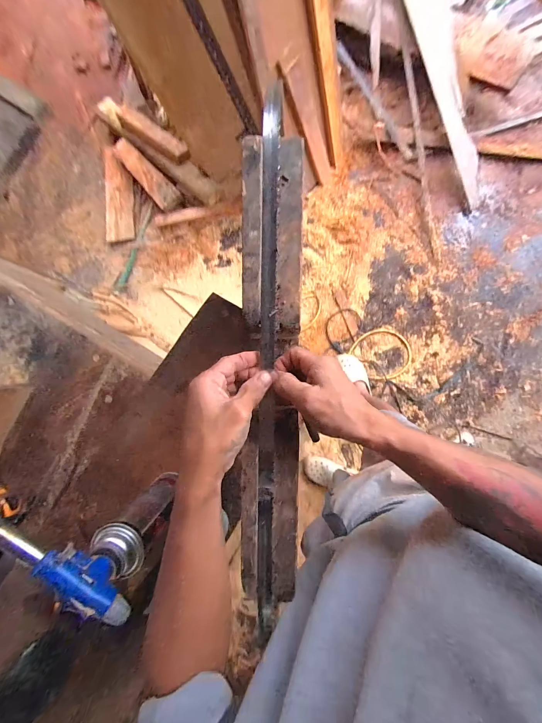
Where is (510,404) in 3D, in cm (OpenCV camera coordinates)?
(100.1, 17.8, 123.9)

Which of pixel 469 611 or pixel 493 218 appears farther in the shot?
pixel 493 218

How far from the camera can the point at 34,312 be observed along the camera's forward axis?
24.37 inches

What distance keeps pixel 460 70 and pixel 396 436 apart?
1.655 metres

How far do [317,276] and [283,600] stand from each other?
123.1cm

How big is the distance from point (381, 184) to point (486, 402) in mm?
1054

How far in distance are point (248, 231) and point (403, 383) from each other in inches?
46.19

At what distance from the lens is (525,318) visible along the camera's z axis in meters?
1.238

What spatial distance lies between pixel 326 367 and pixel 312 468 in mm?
1093

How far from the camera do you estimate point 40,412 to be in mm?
633

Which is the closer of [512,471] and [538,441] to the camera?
[512,471]

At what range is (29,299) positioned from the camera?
25.46 inches

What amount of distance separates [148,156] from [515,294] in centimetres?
172.6

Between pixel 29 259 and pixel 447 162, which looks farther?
pixel 29 259

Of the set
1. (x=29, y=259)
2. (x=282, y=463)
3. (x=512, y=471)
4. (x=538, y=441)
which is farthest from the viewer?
(x=29, y=259)

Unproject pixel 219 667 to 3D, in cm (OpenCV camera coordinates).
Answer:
(-5.2, 31.1, 30.2)

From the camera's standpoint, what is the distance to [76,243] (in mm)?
1437

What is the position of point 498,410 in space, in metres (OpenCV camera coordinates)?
(0.953, 0.205, 1.247)

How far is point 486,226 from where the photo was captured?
1269 millimetres

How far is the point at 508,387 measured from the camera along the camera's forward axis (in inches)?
49.03

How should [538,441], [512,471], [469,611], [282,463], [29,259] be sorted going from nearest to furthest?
[469,611]
[512,471]
[282,463]
[538,441]
[29,259]

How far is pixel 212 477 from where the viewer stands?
279mm

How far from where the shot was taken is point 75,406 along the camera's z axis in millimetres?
622
